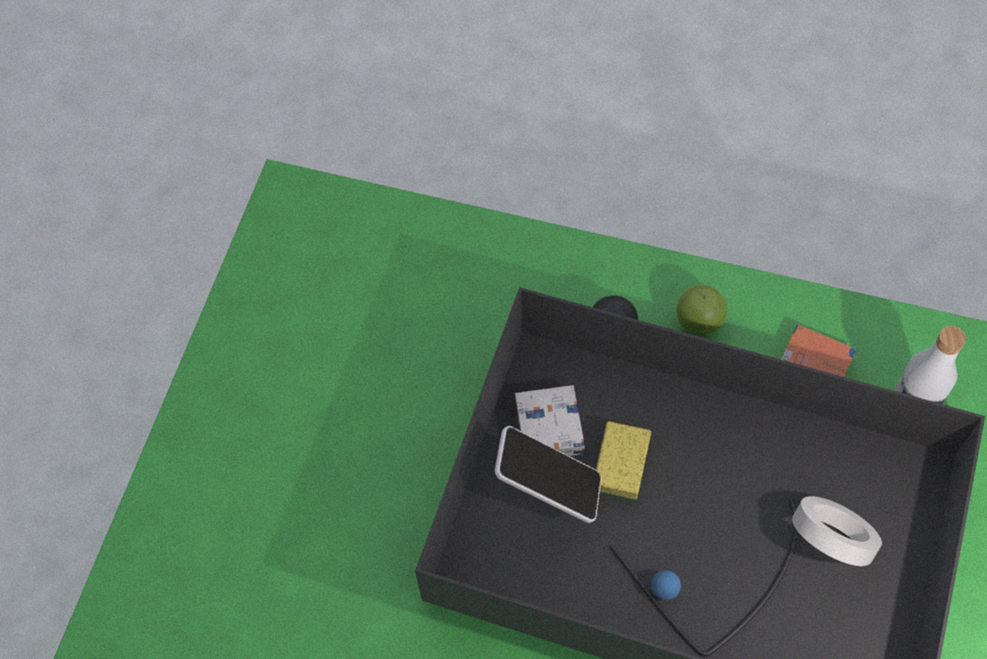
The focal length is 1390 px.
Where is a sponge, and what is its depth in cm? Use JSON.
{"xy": [622, 460], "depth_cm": 178.1}
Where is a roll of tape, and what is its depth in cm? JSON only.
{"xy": [842, 522], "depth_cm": 174.7}
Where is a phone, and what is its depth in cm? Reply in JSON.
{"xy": [548, 474], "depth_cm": 171.5}
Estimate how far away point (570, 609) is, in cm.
172.3
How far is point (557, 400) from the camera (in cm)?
182.4
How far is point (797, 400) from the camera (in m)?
1.818
